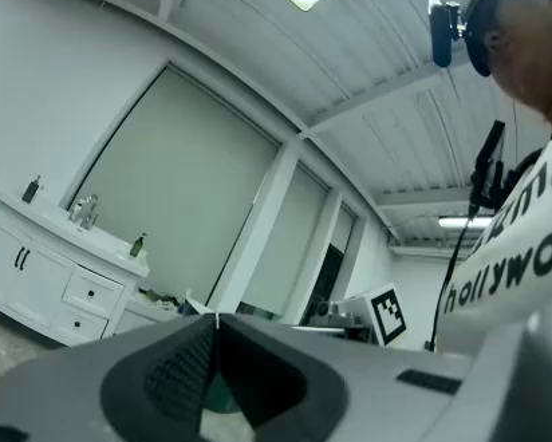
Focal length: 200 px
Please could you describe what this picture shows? A tilted wide-angle view from a gripper shows a bright room with a bathroom-style vanity on the left, tall covered windows, and a person wearing head-mounted gear on the right.
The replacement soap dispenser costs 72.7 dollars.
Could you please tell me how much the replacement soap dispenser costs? 72.7 dollars
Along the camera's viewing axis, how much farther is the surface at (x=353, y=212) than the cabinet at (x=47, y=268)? 9.2 ft
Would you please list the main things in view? In view are a gripper, a vanity with a sink and tap, bottles, window blinds, ceiling lights, a black-and-white square marker and part of a person.
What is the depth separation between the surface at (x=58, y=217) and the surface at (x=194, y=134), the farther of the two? 3.1 ft
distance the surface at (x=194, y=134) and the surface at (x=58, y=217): 4.6 ft
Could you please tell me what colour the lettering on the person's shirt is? The lettering on the shirt is black.
